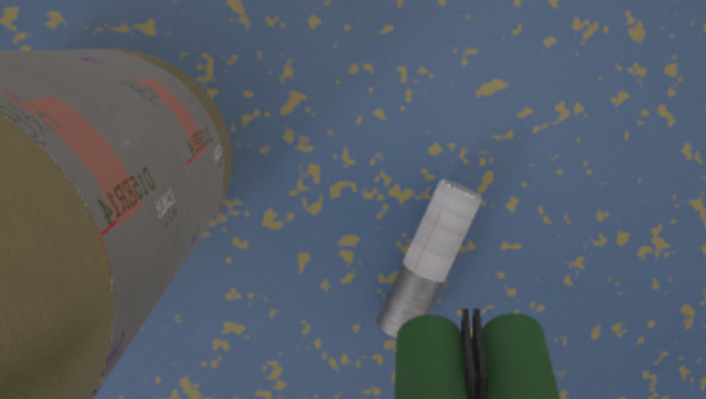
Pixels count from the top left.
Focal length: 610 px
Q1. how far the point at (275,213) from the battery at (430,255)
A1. 0.049 meters

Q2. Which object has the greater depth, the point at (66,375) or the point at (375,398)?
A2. the point at (375,398)

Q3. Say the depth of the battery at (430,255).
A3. 0.186 meters

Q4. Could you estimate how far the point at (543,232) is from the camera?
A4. 0.201 meters

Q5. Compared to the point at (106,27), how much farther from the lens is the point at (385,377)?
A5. 0.031 meters

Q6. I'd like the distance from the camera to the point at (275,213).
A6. 0.196 meters

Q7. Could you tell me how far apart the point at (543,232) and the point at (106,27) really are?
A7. 0.147 meters

